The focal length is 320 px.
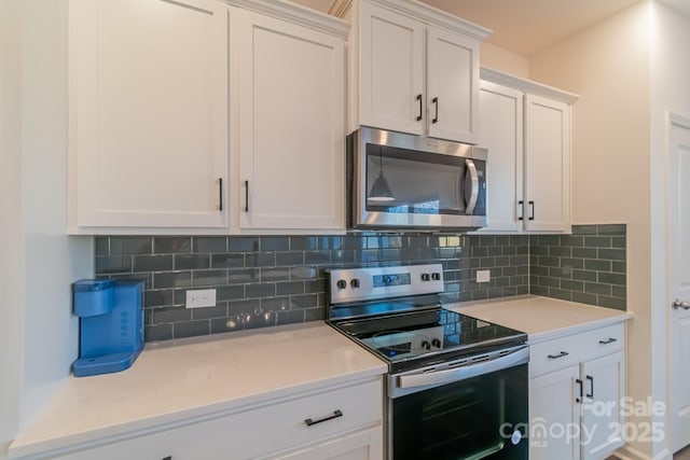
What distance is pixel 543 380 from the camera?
1.65m

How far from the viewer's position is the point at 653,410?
194cm

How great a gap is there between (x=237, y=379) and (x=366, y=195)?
882 millimetres

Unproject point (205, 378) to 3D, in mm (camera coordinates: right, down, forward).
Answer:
(-481, 513, 1114)

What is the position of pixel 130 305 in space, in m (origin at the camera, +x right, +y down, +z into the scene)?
(-0.84, 0.30, 1.27)

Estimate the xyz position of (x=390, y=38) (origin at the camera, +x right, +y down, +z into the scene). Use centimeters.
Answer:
(22, -90, 152)

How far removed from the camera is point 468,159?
5.61 feet

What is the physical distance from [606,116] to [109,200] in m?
2.78

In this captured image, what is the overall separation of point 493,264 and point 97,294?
92.2 inches

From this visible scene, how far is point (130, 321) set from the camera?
4.18 ft

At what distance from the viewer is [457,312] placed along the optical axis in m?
2.00

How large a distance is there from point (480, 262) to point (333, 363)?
60.4 inches

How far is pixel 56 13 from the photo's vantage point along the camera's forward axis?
1012 mm

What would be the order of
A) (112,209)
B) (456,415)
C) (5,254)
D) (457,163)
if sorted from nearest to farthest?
(5,254)
(112,209)
(456,415)
(457,163)

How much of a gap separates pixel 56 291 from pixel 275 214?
76cm

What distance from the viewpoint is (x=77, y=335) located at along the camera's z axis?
1.21 meters

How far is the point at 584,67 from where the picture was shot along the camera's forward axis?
2215 millimetres

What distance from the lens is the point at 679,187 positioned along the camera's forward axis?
2.07 meters

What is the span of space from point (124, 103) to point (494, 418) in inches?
78.1

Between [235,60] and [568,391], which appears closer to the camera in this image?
[235,60]

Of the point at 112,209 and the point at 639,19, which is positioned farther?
the point at 639,19

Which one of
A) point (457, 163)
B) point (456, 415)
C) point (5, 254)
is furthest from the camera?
point (457, 163)
